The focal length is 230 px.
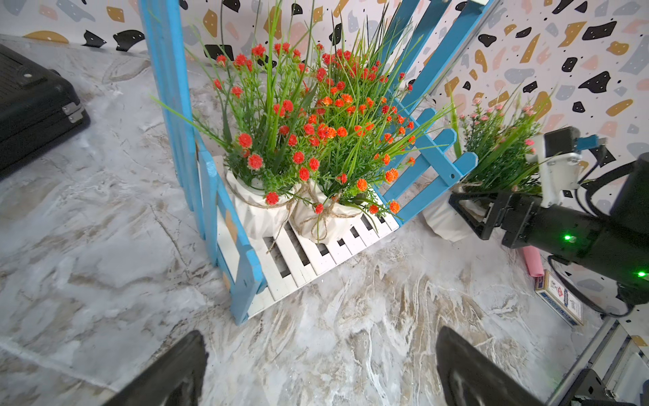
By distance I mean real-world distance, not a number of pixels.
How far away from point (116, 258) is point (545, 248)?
0.50 metres

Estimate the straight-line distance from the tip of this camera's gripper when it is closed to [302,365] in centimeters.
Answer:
19.7

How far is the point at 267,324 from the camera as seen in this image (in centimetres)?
26.3

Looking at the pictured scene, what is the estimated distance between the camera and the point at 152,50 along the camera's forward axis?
0.536 ft

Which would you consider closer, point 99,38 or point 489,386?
point 489,386

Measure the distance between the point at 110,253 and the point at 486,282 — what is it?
0.57 meters

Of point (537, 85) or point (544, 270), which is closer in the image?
point (544, 270)

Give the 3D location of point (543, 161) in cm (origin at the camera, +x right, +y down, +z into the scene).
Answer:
(27.7, -5.7, 28.3)

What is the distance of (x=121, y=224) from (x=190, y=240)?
0.07 m

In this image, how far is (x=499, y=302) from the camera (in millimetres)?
408

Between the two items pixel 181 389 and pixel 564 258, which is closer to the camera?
pixel 181 389

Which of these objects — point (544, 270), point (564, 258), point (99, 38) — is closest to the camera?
point (564, 258)

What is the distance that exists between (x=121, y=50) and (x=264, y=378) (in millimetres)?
543

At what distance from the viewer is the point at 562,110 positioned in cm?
53.1

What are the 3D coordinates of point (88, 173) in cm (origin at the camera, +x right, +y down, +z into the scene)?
(-28.1, -4.2, 27.3)

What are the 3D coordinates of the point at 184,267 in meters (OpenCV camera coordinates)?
(-0.157, 0.062, 0.261)

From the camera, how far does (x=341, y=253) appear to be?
0.33 m

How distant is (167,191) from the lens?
0.30 meters

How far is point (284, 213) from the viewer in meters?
0.26

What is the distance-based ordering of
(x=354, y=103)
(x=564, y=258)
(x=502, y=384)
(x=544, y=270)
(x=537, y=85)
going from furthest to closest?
(x=537, y=85), (x=544, y=270), (x=564, y=258), (x=354, y=103), (x=502, y=384)

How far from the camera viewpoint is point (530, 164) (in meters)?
0.32

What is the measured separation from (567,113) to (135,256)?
86.2 cm

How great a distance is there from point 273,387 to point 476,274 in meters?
0.39

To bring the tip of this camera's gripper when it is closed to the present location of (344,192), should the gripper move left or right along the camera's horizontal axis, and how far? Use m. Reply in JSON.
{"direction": "right", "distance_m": 0.024}

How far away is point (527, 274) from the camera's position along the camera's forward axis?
47.6 cm

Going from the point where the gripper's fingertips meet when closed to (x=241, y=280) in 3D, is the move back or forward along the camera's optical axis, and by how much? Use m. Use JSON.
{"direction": "forward", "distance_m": 0.065}

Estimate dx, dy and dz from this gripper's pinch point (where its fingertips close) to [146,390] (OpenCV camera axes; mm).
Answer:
(-48, -4, -33)
